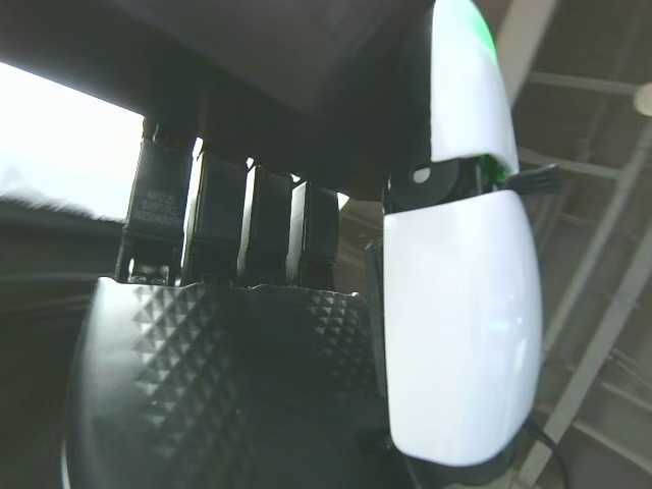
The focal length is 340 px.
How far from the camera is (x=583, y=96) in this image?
70.66 inches

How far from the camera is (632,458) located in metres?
2.018

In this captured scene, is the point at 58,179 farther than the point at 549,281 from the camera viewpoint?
No

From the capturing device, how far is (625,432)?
6.662 ft

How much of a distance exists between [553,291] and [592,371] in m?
0.530

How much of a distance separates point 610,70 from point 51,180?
8.000 feet

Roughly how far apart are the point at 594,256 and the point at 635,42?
1134 millimetres

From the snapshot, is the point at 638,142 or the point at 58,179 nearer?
the point at 58,179

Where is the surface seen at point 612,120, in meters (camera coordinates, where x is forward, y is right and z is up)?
(1.767, 1.484, 0.799)

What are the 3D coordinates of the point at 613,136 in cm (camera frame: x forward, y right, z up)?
(177.7, 149.6, 71.9)

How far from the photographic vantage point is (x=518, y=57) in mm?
1767

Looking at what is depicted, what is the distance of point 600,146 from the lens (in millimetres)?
1812

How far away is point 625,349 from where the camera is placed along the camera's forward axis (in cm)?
198.4

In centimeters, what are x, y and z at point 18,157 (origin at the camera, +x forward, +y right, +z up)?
(30.7, -29.9, 10.5)

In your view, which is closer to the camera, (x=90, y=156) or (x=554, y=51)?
(x=90, y=156)

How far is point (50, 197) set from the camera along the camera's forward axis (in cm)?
34.9

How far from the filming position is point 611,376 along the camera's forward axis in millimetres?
2037

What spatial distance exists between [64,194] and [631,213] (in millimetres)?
2476

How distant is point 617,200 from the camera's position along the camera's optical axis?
1834 millimetres

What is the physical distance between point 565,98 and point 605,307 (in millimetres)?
1234

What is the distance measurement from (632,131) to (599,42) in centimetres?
50.5
